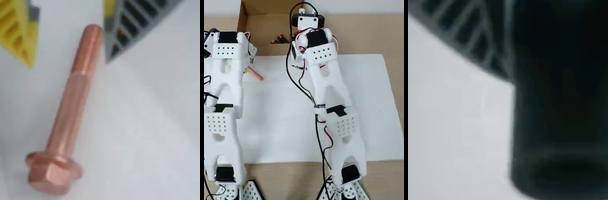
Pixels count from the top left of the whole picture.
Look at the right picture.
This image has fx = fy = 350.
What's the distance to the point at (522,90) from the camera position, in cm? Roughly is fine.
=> 9 cm
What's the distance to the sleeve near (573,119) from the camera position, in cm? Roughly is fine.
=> 8 cm
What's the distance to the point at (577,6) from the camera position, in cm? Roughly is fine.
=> 10 cm
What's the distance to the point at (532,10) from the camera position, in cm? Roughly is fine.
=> 10 cm
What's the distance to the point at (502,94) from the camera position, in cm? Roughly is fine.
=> 21 cm
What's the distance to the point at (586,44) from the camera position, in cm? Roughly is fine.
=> 9 cm
